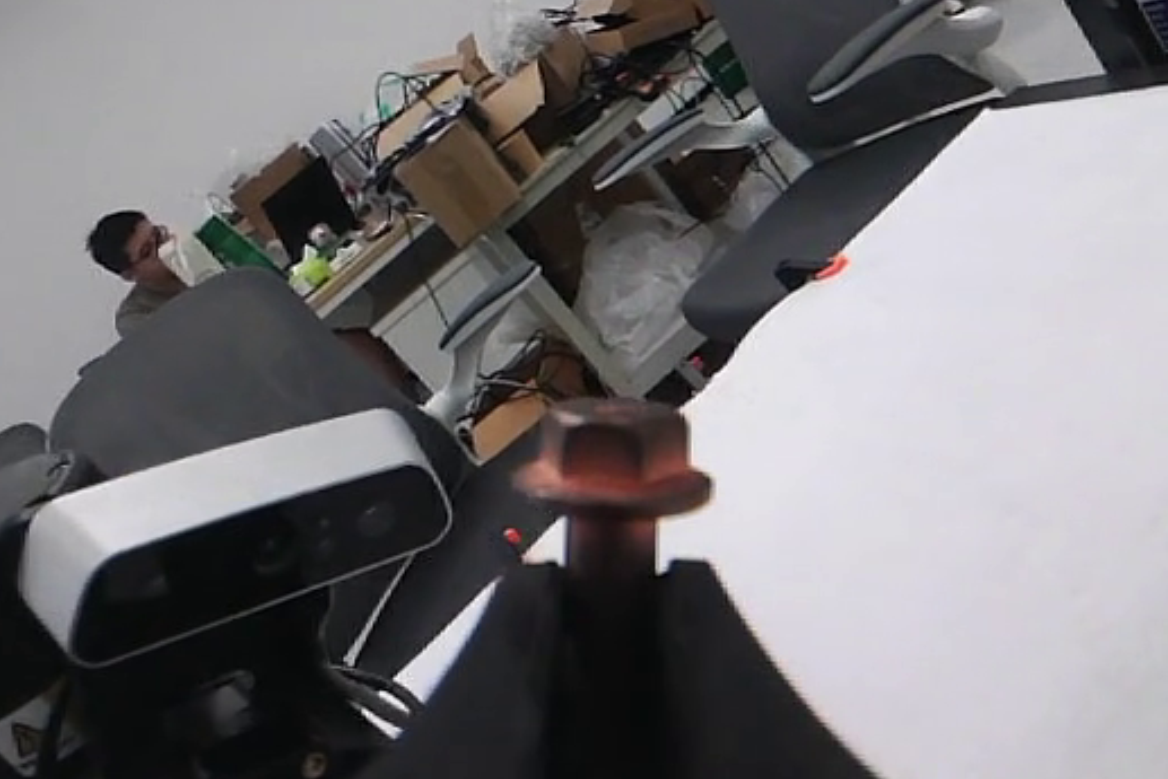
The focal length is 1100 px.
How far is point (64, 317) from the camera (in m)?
3.47
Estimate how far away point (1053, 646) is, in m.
0.37
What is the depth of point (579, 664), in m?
0.10
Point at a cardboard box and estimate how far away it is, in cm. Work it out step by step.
Position in the image: (455, 177)
Opposite edges: (429, 143), (492, 220)
Size in pixels = sqrt((492 - 429)**2 + (220 - 143)**2) = 99 px
True size ~ 21.1 cm
Distance = focal length * true size / size in pixels = 1100 * 21.1 / 99 = 234.4 cm
